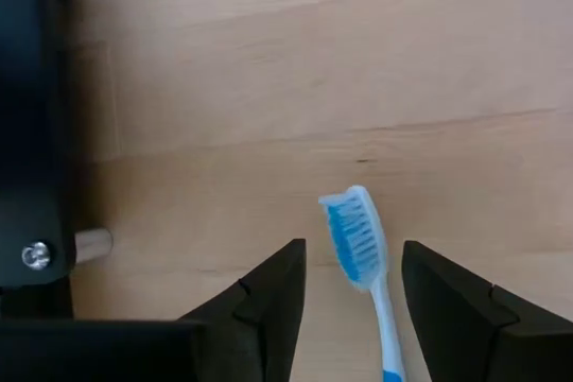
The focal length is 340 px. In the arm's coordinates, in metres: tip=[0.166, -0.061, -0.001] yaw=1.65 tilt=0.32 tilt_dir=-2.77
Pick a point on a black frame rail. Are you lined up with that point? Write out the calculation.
Black frame rail: at (22, 159)
Spot straight below the gripper: (353, 251)
Gap right in the picture ≈ -0.112 m
Gap up in the picture ≈ 0.031 m
Picture right, in the arm's axes = (cos(yaw), sin(yaw)) = (cos(1.65), sin(1.65)) = (-0.079, 0.997)
Picture up, in the arm's axes = (-sin(yaw), cos(yaw)) = (-0.997, -0.079)
Move = gap right × picture right + gap up × picture up = -0.112 × (-0.079, 0.997) + 0.031 × (-0.997, -0.079) = (-0.022, -0.114) m
Goal = tip + move = (0.166, -0.061) + (-0.022, -0.114) = (0.144, -0.175) m
Length of the move = √((-0.022)² + (-0.114)²) = 0.116 m
Lined up (within 0.02 m)? 0.116 ≥ 0.02, so no
